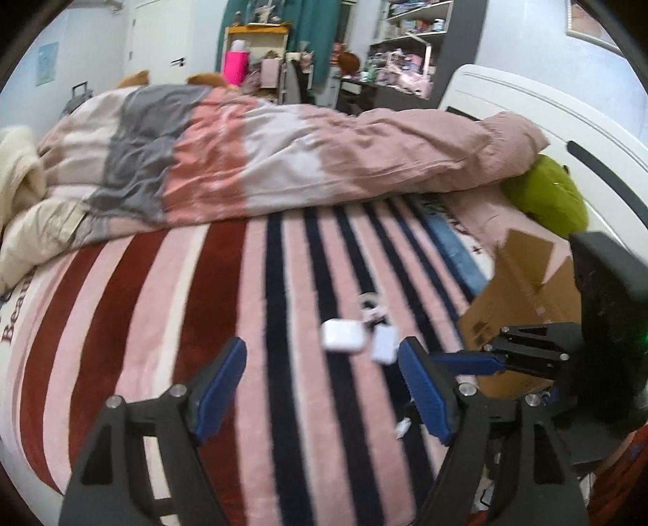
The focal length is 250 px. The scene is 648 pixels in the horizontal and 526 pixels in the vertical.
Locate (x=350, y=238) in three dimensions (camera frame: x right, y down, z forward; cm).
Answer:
(5.1, -6.5, 45.3)

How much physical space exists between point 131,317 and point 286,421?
0.24m

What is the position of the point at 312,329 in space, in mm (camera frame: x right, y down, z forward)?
(-13, 69, 304)

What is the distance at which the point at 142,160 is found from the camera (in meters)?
0.36

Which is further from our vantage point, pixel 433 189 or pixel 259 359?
pixel 433 189

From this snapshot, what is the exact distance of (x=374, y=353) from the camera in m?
0.28

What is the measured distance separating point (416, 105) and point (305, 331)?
1.47 metres

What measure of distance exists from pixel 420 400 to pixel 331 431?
0.580 ft

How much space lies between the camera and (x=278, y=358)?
0.27 m

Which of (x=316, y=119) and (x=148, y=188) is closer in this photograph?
(x=148, y=188)

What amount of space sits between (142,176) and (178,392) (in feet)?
1.55

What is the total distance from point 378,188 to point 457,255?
22.2cm

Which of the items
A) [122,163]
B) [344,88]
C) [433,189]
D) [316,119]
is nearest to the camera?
[122,163]

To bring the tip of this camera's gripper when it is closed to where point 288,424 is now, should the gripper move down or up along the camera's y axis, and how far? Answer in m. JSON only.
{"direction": "down", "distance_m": 0.117}

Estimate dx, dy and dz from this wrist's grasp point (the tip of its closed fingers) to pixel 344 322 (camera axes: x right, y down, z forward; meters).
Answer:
(0.026, 0.026, 0.174)

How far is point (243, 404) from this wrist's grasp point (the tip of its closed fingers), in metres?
0.16

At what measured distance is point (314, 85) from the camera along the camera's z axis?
6.719 ft

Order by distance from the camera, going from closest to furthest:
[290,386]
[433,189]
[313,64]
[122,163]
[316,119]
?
[290,386] < [122,163] < [316,119] < [433,189] < [313,64]

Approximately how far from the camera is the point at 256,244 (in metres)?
0.40

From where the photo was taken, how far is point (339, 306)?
0.34 metres

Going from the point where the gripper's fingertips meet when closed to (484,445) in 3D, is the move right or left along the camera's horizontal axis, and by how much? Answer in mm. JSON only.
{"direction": "right", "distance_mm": 46}

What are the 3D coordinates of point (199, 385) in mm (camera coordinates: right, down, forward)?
(-45, 40, 75)

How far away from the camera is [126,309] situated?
25.9 cm

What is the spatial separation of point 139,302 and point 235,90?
2.112ft

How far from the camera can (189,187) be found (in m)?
0.38

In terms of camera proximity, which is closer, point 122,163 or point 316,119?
point 122,163

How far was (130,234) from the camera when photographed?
354 mm
